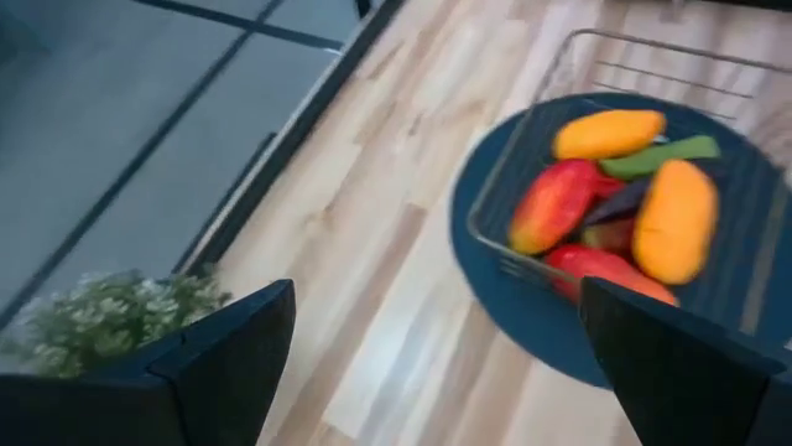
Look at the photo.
In this wrist-camera shot, is the dark purple wrinkled vegetable at x=620, y=206 to the right or the left of the bushy potted plant at x=81, y=327?
Right.
Seen from the camera, does the bushy potted plant at x=81, y=327 appear farther or closer than the dark purple wrinkled vegetable at x=620, y=206?
Closer.
